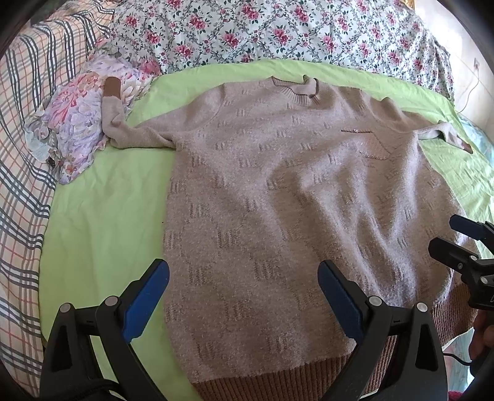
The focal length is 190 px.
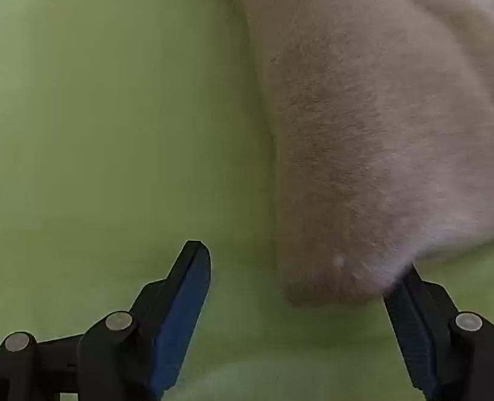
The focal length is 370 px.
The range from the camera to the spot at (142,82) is 19.2 centimeters.
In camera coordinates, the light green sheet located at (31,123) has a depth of 17.7 centimeters.
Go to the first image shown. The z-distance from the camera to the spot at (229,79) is 41.9 centimeters.
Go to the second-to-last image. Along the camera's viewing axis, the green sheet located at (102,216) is 24.2 centimeters out.
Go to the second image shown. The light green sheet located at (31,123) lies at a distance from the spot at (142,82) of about 6.8 centimeters.
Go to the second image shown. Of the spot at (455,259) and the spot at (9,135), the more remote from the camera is the spot at (9,135).
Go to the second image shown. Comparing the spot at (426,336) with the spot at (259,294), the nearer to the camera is the spot at (426,336).
